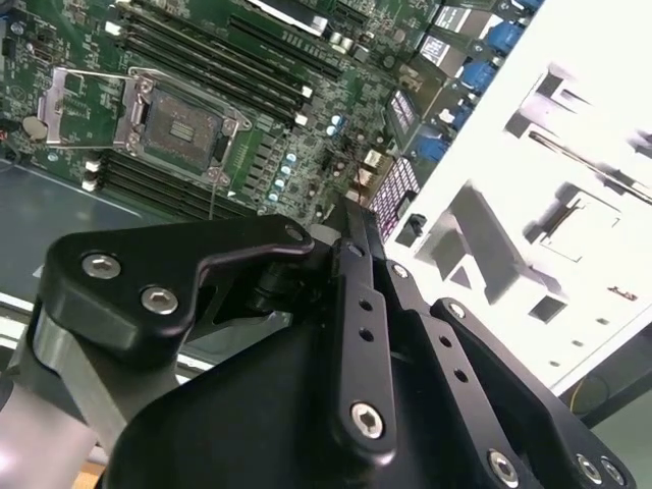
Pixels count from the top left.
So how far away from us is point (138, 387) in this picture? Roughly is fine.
About 7 cm.
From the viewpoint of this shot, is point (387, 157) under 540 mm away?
Yes.
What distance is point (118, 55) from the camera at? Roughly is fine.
About 31 cm.
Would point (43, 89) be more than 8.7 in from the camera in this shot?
Yes.
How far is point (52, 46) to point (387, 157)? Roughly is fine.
About 27 cm.
